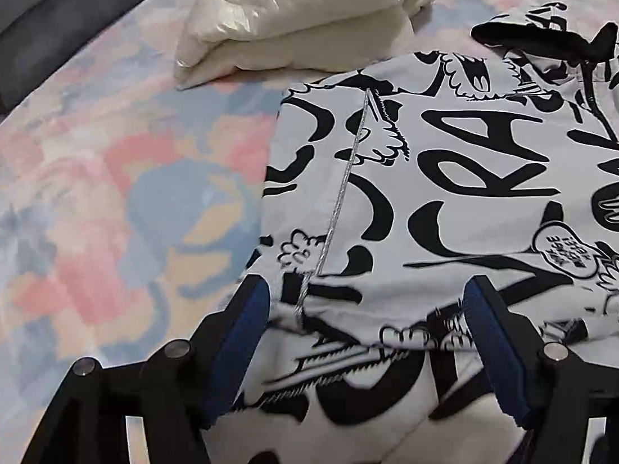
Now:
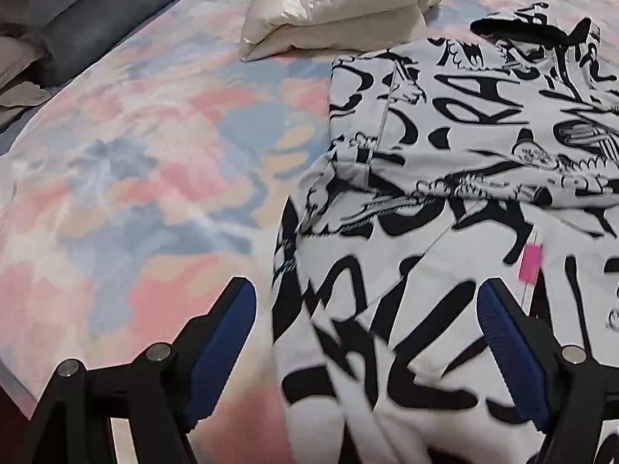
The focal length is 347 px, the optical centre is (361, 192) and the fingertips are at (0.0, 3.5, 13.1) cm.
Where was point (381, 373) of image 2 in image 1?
out of view
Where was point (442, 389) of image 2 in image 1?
out of view
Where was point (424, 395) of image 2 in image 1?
out of view
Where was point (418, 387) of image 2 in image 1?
out of view
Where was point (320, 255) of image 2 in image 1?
[231, 445]
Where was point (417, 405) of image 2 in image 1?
out of view
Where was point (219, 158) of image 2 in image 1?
[121, 255]
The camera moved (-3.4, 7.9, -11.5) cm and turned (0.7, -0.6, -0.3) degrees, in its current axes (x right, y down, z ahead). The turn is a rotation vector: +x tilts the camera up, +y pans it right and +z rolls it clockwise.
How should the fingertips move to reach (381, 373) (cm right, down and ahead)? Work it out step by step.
In image 1: out of view, so can't triangulate
Estimated depth ≈ 16.6 cm
Right of the camera ≈ 1.0 cm
Down from the camera ≈ 9.6 cm
Offset = (right, down, depth) − fingertips = (1.0, 9.6, 16.6) − (0.0, 3.5, 13.1) = (1.0, 6.1, 3.5) cm
Between the fingers? no
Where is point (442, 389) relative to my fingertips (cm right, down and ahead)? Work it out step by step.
In image 1: out of view, so can't triangulate
Estimated depth ≈ 16.1 cm
Right of the camera ≈ 4.3 cm
Down from the camera ≈ 10.6 cm
Offset = (right, down, depth) − fingertips = (4.3, 10.6, 16.1) − (0.0, 3.5, 13.1) = (4.3, 7.1, 3.0) cm
Between the fingers? no
